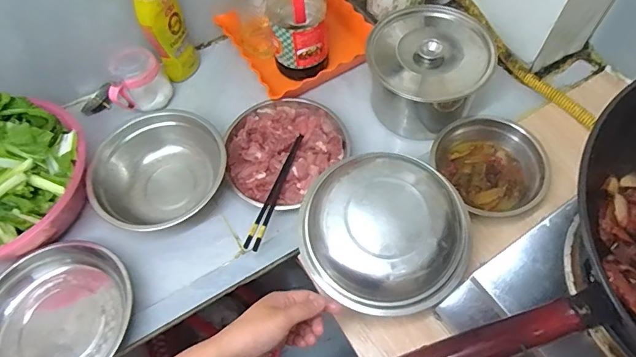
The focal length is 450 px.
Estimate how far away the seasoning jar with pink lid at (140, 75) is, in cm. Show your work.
Endpoints: (109, 88), (173, 88)
Physical span ≈ 11.4 cm
Span in pixels = 173 − 109 = 64 px
Distance from the camera = focal length × physical span ÷ span in pixels = 450 × 11.4 ÷ 64 = 80.2 cm
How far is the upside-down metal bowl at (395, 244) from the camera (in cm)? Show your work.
Endpoints: (299, 234), (471, 234)
Physical span ≈ 23.0 cm
Span in pixels = 471 − 299 = 172 px
Distance from the camera = focal length × physical span ÷ span in pixels = 450 × 23.0 ÷ 172 = 60.2 cm
